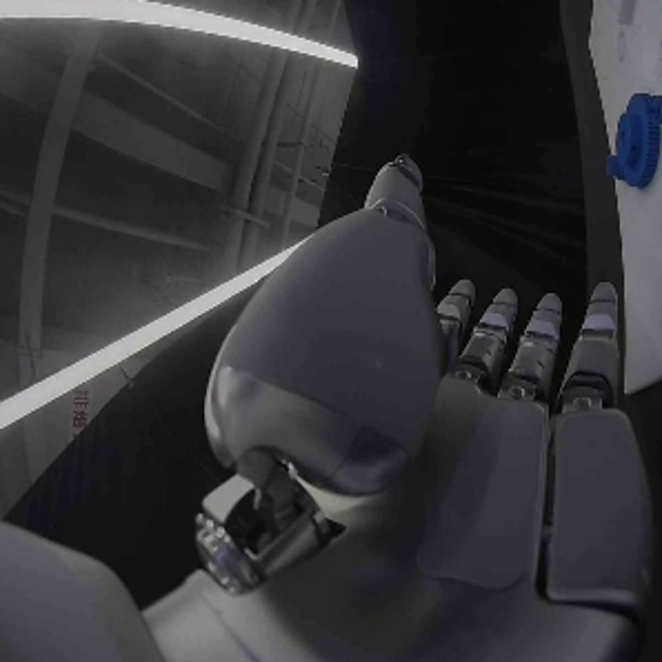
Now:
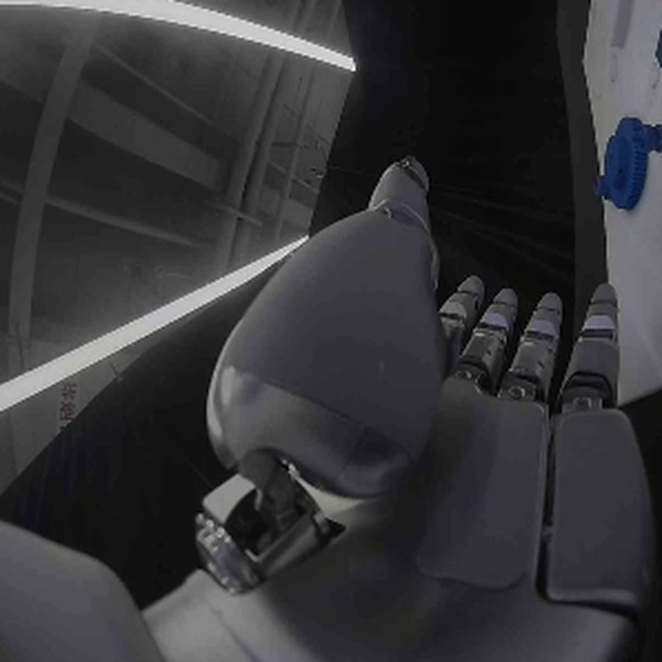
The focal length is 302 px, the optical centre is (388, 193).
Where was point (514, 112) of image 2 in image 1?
[519, 101]
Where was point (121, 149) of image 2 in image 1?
[126, 157]
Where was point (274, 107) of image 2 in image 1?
[278, 108]
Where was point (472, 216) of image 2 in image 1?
[479, 207]
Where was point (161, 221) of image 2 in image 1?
[168, 226]
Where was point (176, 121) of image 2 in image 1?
[181, 125]
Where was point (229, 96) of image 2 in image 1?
[233, 99]
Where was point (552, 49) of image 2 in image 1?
[555, 37]
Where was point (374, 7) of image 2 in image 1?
[375, 2]
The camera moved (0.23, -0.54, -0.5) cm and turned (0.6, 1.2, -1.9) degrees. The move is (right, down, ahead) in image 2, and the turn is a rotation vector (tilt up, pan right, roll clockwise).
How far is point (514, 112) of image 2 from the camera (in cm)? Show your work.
Match in image 1: (519, 101)
Lens distortion: too large to triangulate
Estimated depth ~ 137.7 cm
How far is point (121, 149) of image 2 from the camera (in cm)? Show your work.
Match in image 1: (126, 157)
Lens distortion: too large to triangulate
Estimated depth ~ 143.3 cm
